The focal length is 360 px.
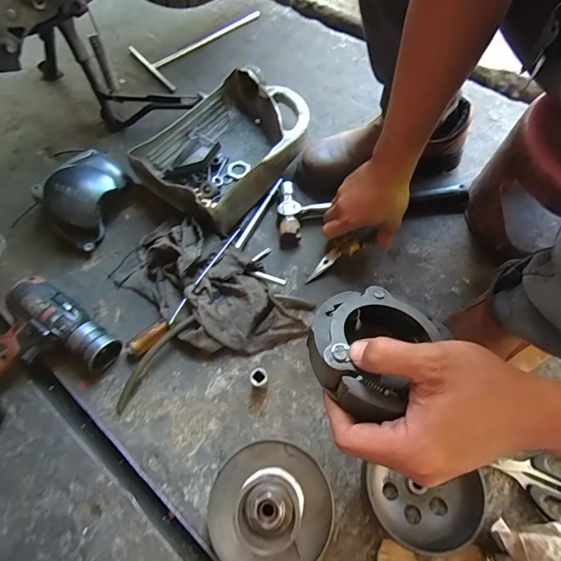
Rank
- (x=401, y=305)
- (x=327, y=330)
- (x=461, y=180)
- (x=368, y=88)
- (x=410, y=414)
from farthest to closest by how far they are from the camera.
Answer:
(x=368, y=88)
(x=461, y=180)
(x=401, y=305)
(x=327, y=330)
(x=410, y=414)

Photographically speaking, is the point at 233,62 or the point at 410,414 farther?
the point at 233,62

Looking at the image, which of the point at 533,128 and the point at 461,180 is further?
the point at 461,180

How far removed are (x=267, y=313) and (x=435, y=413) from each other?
1.059ft

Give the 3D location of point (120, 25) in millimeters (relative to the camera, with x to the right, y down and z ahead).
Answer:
(-407, -649, 920)

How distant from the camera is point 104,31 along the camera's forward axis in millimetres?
901

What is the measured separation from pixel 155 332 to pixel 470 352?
40.7 centimetres

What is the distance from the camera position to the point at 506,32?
370mm

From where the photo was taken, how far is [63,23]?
0.59 metres

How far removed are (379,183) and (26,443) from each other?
0.56 m

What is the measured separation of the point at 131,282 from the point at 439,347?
0.47 metres

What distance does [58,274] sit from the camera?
0.58 m

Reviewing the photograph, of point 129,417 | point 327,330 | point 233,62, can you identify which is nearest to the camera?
point 327,330

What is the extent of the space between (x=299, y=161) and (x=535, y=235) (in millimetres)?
408

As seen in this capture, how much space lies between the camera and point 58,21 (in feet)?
1.91

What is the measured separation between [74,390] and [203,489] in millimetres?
225

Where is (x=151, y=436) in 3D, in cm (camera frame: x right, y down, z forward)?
(-16.5, 19.9, 46.2)

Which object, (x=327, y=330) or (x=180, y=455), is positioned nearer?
(x=327, y=330)

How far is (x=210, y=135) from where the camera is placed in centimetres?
70.1

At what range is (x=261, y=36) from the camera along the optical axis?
0.84m

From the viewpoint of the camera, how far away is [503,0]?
12.82 inches

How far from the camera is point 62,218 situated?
54.9 cm

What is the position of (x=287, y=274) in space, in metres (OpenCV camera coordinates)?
(0.011, -0.010, 0.561)
